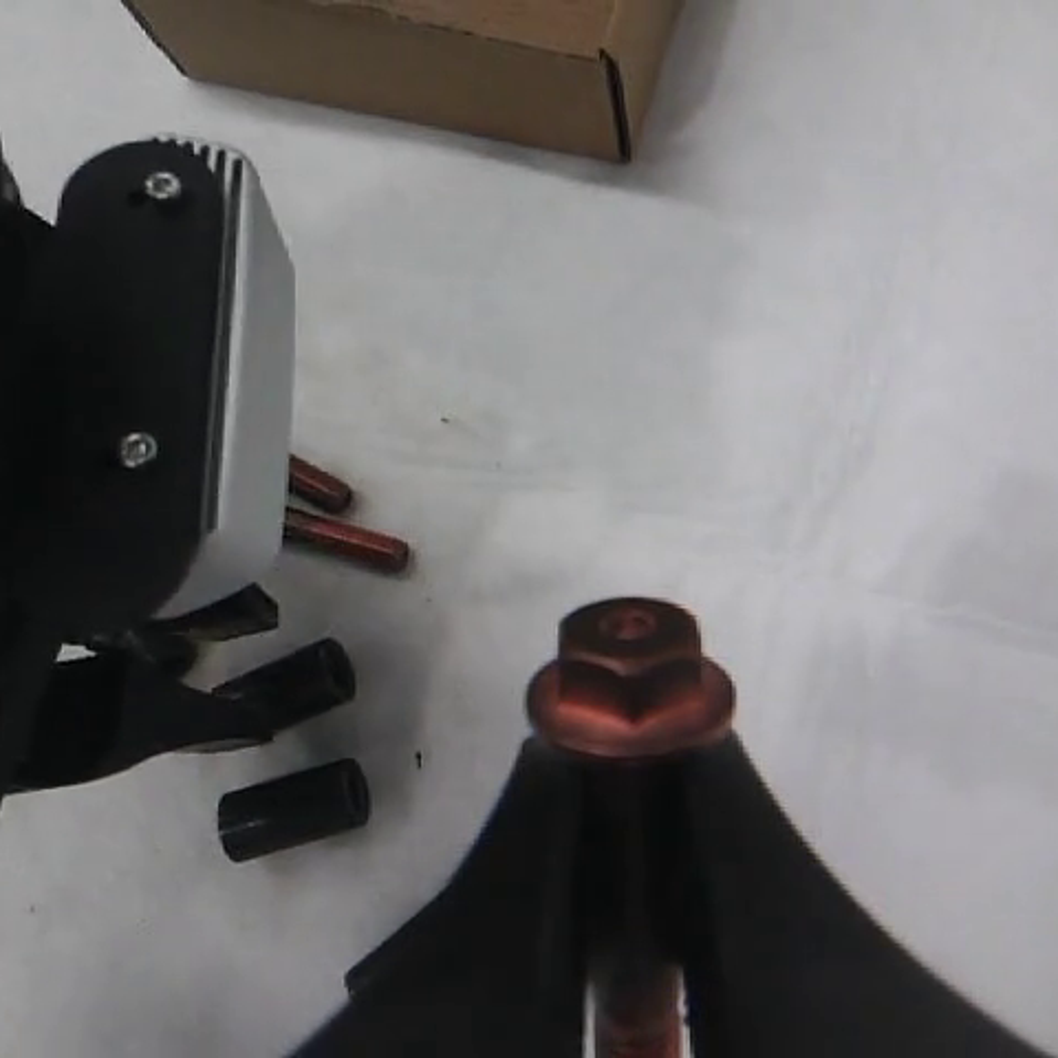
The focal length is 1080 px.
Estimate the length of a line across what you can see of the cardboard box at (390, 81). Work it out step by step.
Actual span ≈ 14.1 cm
Endpoints: (195, 81), (655, 81)
Span in pixels = 655 - 195 = 460 px
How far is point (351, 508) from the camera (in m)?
0.30
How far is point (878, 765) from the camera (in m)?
0.27
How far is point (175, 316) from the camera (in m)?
0.16
